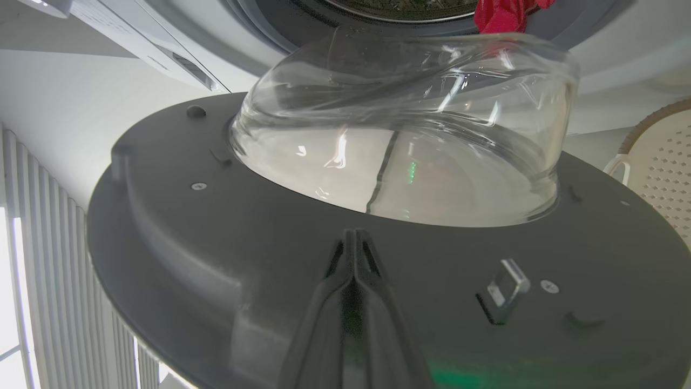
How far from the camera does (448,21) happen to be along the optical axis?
329mm

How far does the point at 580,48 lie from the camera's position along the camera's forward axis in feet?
0.809

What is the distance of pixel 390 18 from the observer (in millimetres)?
328

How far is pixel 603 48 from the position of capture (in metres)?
0.240

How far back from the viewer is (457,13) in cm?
32.5

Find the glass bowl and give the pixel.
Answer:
(410,135)

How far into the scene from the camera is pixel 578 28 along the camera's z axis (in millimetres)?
230

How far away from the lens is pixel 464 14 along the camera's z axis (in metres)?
0.324
